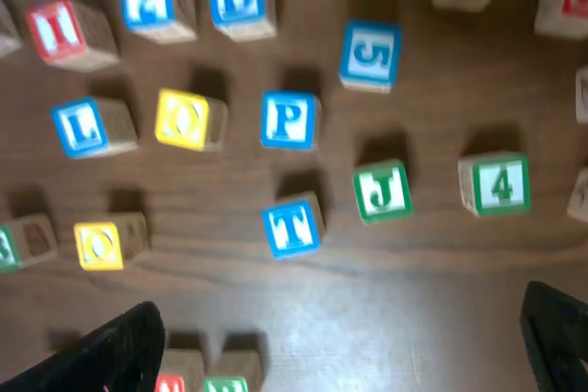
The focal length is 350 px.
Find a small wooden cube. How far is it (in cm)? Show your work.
Location: (21, 240)
Opposite edges: (12, 220), (23, 267)
Size in pixels = sqrt((23 - 12)**2 + (267 - 220)**2) = 48 px
Actual size ~ 3.2 cm
Distance from the camera = focal length * actual size / size in pixels = 350 * 3.2 / 48 = 23.3 cm
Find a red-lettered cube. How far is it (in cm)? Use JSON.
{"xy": [71, 32], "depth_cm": 20.5}
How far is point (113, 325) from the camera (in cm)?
7.9
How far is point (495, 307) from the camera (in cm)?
23.7
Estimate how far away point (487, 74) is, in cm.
21.4
